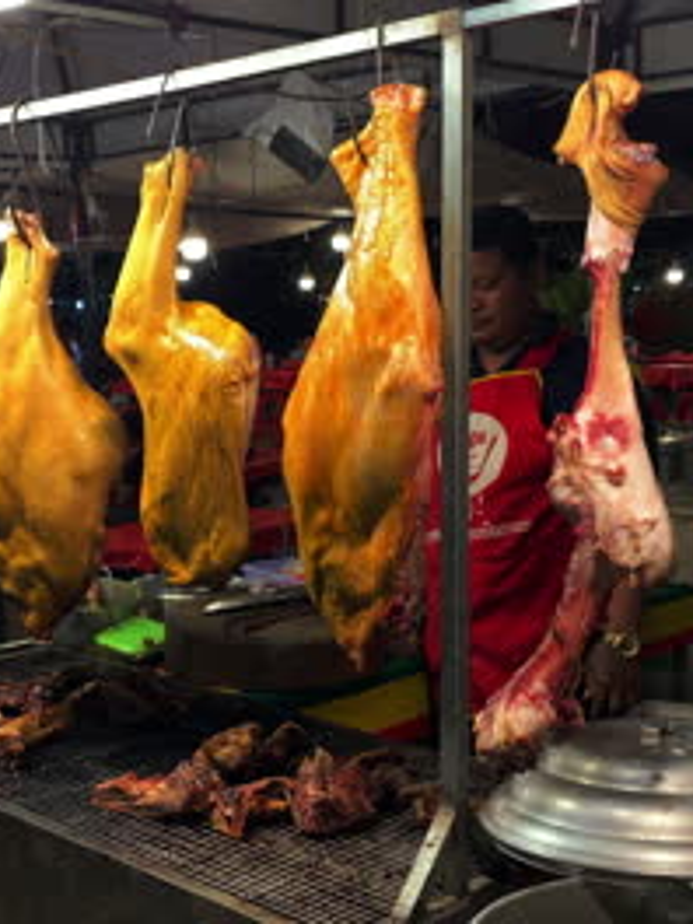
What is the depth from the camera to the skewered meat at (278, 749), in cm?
235.7
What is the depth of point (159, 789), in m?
2.20
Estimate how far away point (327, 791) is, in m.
2.09
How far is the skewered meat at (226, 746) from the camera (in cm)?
231.1
